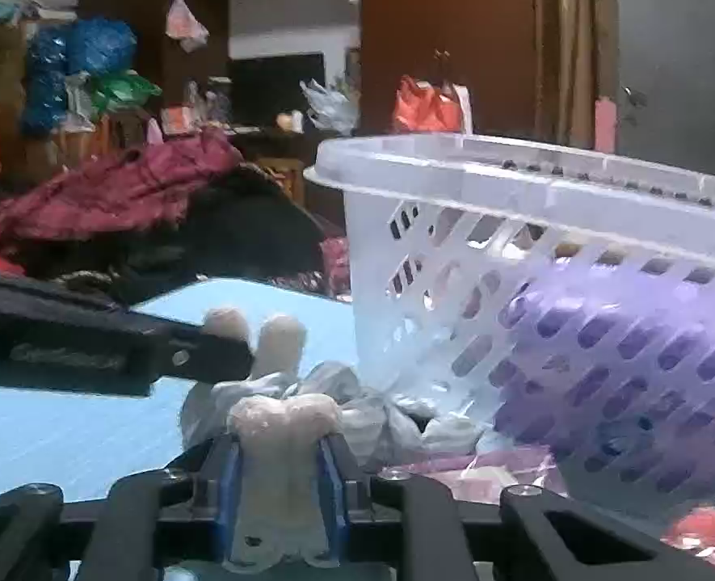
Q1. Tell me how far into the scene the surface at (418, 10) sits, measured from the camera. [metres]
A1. 2.36

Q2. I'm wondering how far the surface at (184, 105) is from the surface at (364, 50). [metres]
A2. 1.17

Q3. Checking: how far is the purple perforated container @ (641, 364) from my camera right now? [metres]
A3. 0.22

